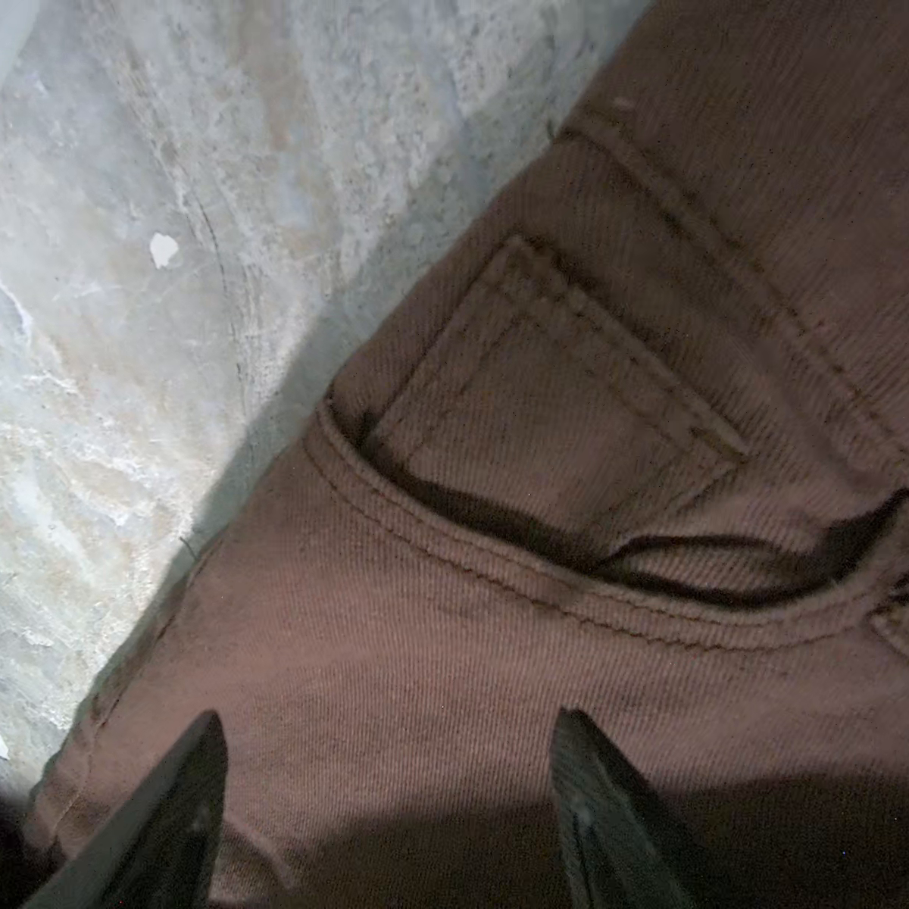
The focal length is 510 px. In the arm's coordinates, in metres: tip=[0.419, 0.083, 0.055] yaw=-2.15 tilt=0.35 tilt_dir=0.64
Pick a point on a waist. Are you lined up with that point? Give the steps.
Waist: pixel (852, 228)
Spot straight below the gripper: (421, 627)
Offset right in the image ≈ 0.066 m
Offset up in the image ≈ 0.082 m
Image right, in the arm's axes = (cos(yaw), sin(yaw)) = (cos(-2.15), sin(-2.15)) = (-0.547, -0.837)
Image up, in the arm's axes = (-sin(yaw), cos(yaw)) = (0.837, -0.547)
Move = offset right × image right + offset up × image up = 0.066 × (-0.547, -0.837) + 0.082 × (0.837, -0.547) = (0.033, -0.100) m
New position = tip + move = (0.419, 0.083) + (0.033, -0.100) = (0.452, -0.017) m
Length of the move = √(0.033² + (-0.100)²) = 0.105 m
Lined up (within 0.02 m)? 0.105 ≥ 0.02, so no
